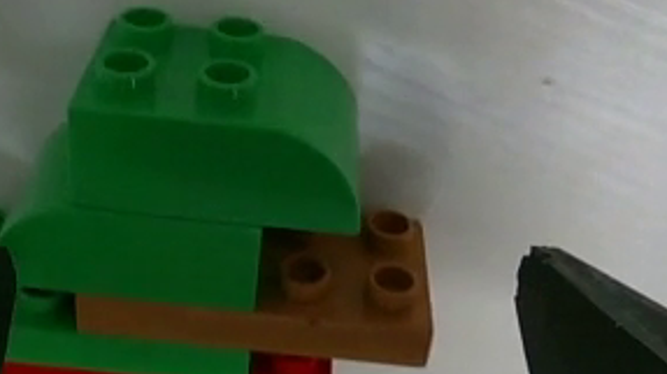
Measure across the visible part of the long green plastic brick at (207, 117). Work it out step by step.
Real span ≈ 4.7 cm
Edge pixels: (71, 103), (355, 133)
Span in the image = √((355 − 71)² + (133 − 103)²) = 286 px
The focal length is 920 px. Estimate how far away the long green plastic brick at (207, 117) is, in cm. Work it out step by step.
Distance = focal length × real span / span in the image = 920 × 4.7 / 286 = 15.1 cm
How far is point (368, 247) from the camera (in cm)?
17.1
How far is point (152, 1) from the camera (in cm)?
16.2
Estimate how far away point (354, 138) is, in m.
0.160
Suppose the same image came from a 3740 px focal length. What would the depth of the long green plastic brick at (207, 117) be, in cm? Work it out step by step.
Distance = focal length × real span / span in the image = 3740 × 4.7 / 286 = 61.5 cm
